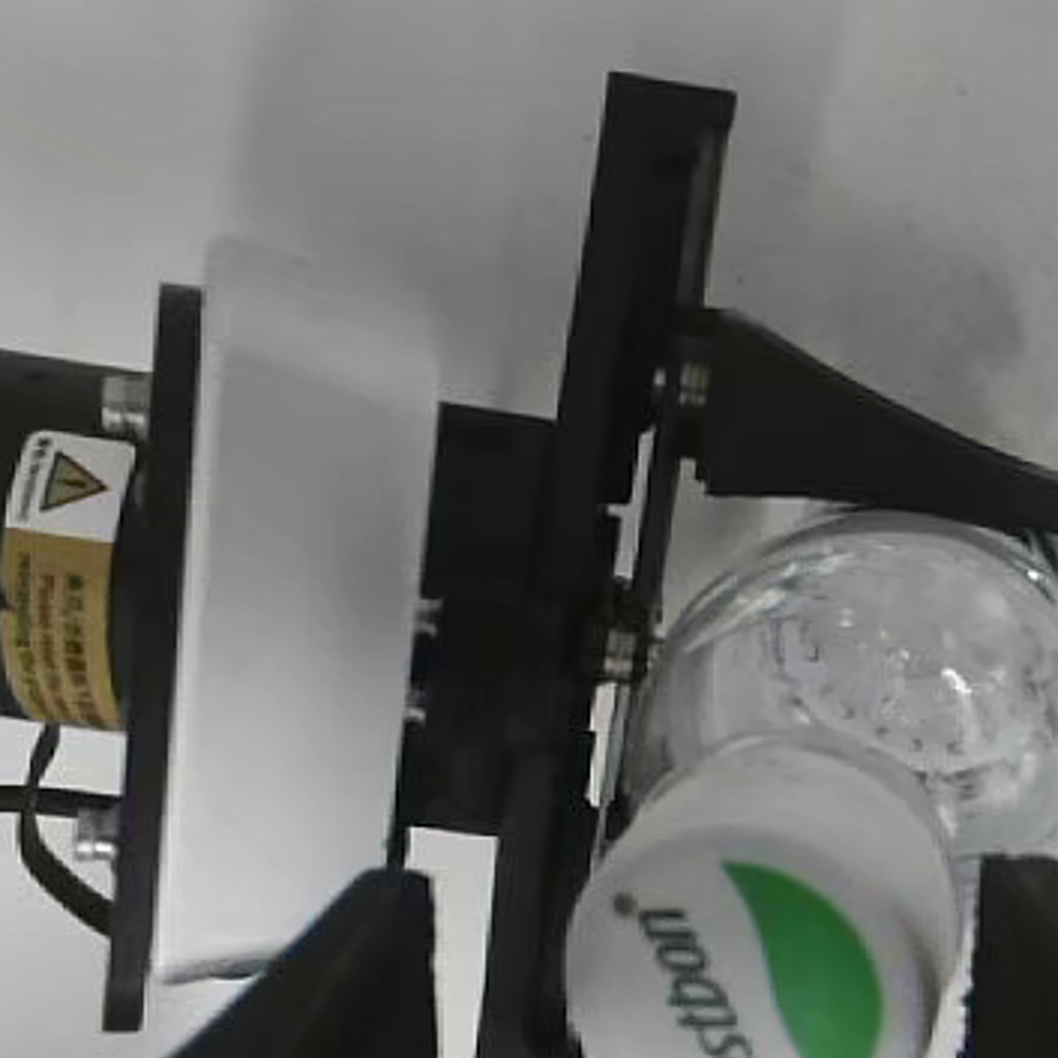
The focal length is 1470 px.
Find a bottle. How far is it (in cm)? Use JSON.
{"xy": [870, 717], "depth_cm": 18.7}
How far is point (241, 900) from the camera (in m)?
0.17
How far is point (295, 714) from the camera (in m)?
0.16
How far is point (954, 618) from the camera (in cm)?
19.0
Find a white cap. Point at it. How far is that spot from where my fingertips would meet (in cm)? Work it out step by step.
Where the fingertips would meet: at (706, 972), depth ≈ 12.1 cm
White cap: at (762, 942), depth ≈ 12.9 cm
Ahead = object depth - fingertip depth = 12.9 - 12.1 = 0.8 cm
Right of the fingertips ≈ 0.5 cm
Down from the fingertips ≈ -0.1 cm
Straight-line distance = √(ahead² + right² + down²) = √(0.8² + 0.5² + (-0.1)²) = 0.9 cm
